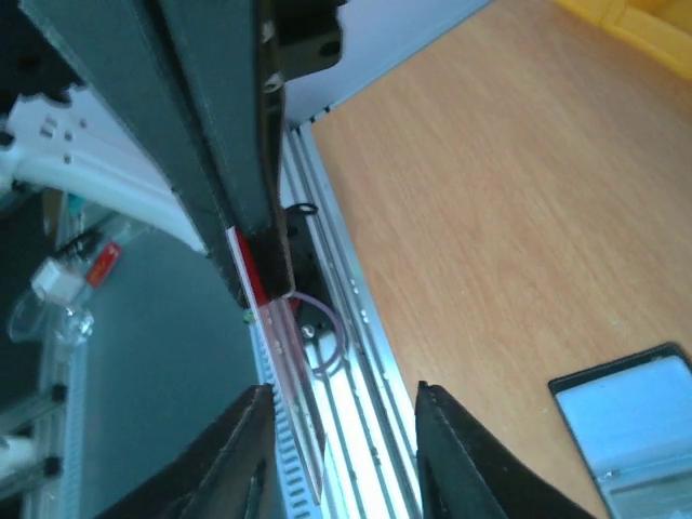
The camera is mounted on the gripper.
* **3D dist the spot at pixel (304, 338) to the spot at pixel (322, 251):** 116 millimetres
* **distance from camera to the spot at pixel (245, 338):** 561 millimetres
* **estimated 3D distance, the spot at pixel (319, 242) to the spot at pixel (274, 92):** 469 millimetres
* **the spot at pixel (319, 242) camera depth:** 566 millimetres
